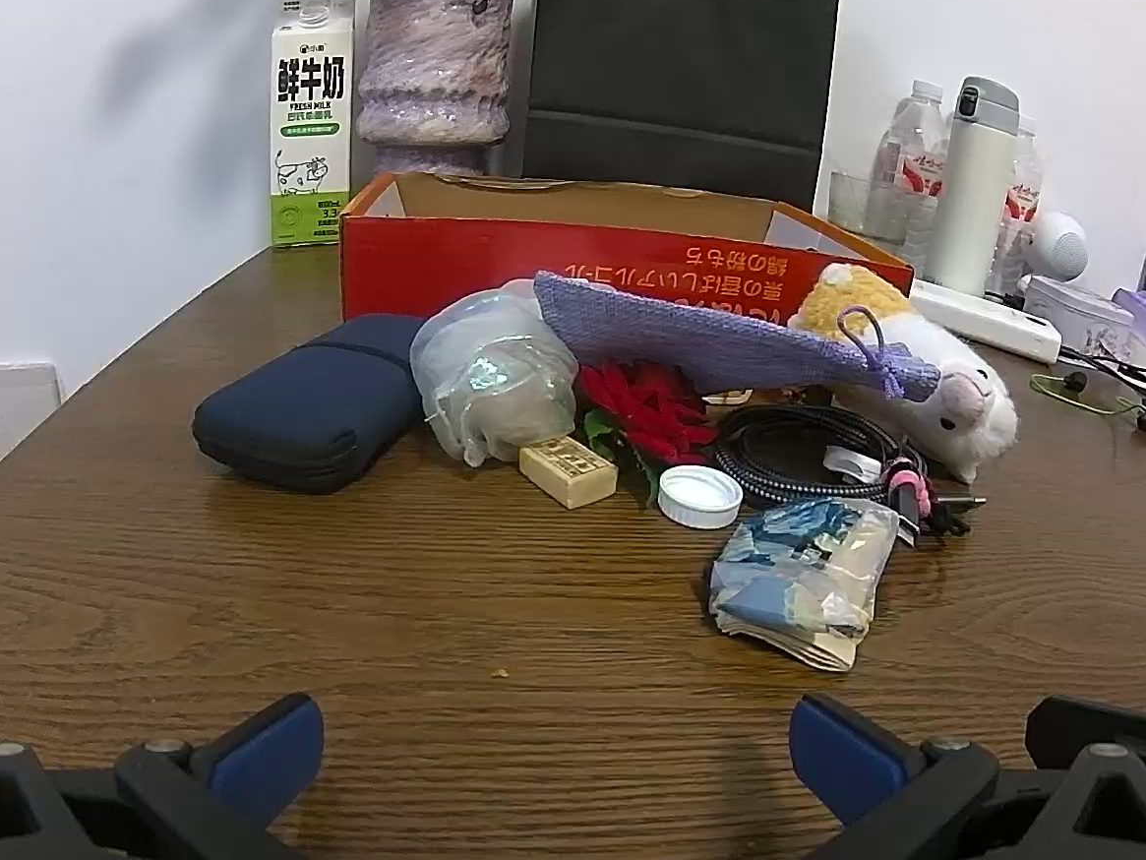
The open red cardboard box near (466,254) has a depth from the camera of 35 centimeters.
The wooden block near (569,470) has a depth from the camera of 25 centimeters.
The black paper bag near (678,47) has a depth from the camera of 51 centimeters.
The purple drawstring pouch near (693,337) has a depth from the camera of 24 centimeters.
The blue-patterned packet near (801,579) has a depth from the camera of 20 centimeters.
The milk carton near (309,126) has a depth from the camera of 54 centimeters.
